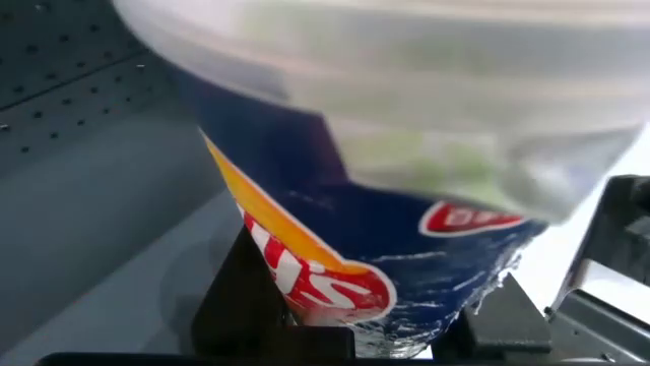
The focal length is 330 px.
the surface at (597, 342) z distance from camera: 380 mm
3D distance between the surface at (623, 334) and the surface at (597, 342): 26 mm
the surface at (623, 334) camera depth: 367 mm
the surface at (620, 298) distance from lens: 379 mm
